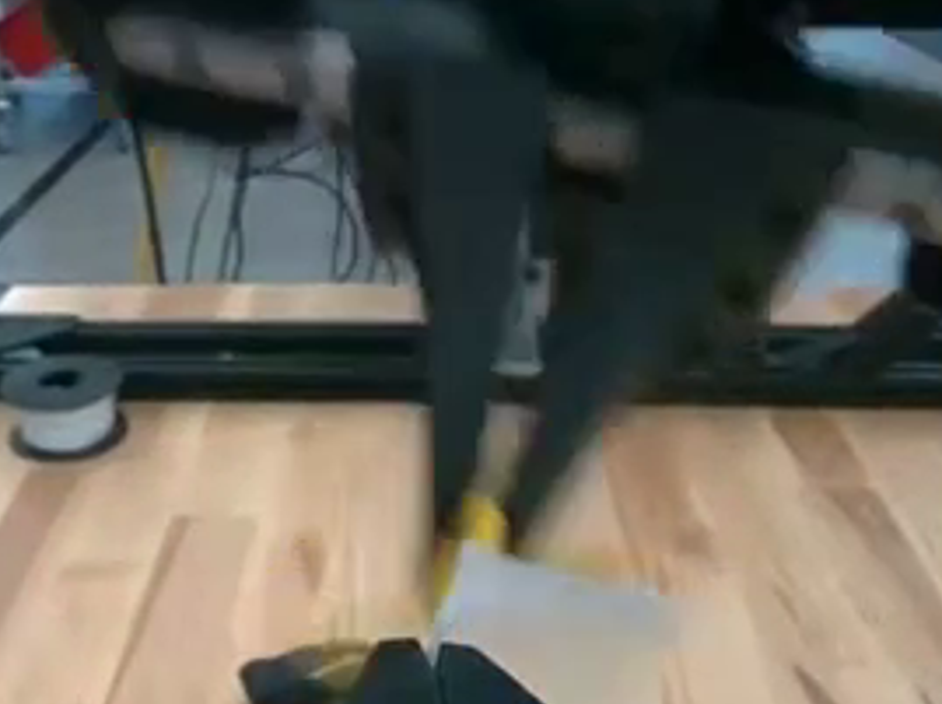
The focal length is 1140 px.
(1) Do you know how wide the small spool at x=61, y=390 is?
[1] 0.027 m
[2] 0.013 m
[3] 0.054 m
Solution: 3
